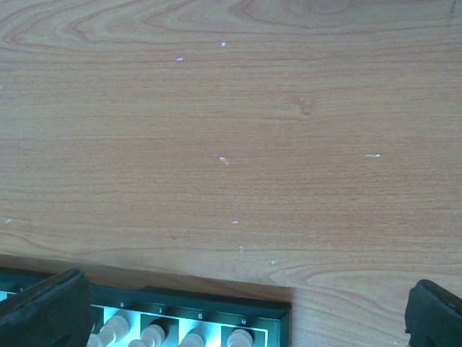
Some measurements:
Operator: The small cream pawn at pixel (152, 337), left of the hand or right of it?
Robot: Left
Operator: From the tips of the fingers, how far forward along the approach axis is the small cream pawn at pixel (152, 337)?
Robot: 87 mm
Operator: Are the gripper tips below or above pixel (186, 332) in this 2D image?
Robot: Above
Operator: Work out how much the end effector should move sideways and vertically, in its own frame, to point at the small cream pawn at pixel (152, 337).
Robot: Left: 70 mm / down: 131 mm
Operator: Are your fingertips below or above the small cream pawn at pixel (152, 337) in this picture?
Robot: Above
